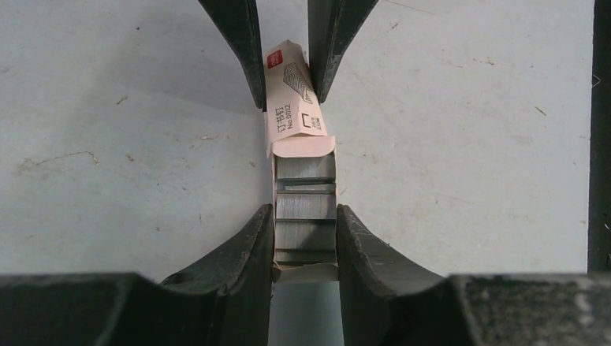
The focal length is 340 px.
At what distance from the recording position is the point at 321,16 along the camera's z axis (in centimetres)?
13.2

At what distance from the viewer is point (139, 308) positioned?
0.113 ft

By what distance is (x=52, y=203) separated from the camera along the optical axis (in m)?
0.163

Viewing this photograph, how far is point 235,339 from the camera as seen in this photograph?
0.203 ft

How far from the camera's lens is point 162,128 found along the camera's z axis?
179 mm

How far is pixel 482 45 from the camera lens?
19.7 centimetres

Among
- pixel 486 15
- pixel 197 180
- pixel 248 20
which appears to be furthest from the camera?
pixel 486 15

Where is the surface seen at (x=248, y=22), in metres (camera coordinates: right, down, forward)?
(-0.019, -0.051, 0.114)

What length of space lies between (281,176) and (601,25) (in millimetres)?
219

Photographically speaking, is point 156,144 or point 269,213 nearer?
point 269,213

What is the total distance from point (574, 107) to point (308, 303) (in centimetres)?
17.3

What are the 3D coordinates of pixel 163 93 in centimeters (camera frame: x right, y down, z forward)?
(-7.9, -4.4, 18.8)

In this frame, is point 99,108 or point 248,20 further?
point 99,108

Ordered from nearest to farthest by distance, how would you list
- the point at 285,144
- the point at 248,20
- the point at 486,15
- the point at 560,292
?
the point at 560,292 < the point at 248,20 < the point at 285,144 < the point at 486,15

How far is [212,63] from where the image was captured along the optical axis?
0.642 ft

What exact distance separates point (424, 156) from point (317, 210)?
0.211 ft

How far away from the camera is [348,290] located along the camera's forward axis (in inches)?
3.70

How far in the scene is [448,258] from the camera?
149mm

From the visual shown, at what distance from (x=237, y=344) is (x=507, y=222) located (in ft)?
0.458

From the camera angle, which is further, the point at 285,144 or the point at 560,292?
the point at 285,144

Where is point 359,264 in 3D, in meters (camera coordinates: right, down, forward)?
(0.013, 0.022, 0.082)

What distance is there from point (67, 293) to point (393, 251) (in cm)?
7.7

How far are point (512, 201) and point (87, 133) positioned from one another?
0.711ft
